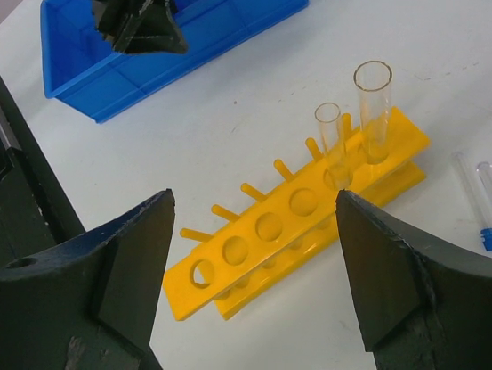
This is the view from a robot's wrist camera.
Question: What's the remaining forward stroke to the blue tray at (x=100, y=82)?
Answer: 0.263 m

Question: What forward distance along the tool axis separates the fingertips from the yellow holed plastic tube rack at (x=264, y=242)?
Answer: 0.035 m

Question: Can you see if the blue tray at (x=100, y=82) is left of the fingertips?
Answer: Yes

